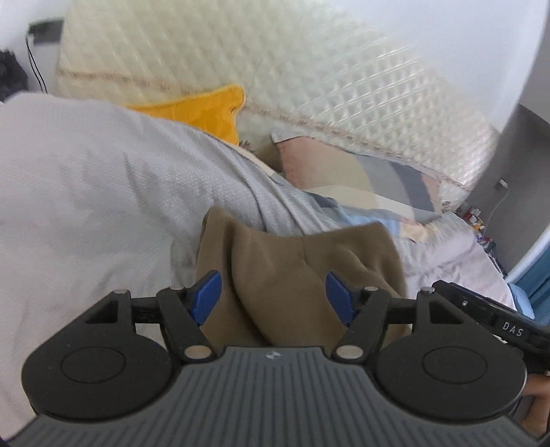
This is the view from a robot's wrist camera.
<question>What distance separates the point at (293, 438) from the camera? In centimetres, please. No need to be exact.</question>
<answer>3 cm</answer>
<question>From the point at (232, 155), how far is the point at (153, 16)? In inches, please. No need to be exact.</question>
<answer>18 in</answer>
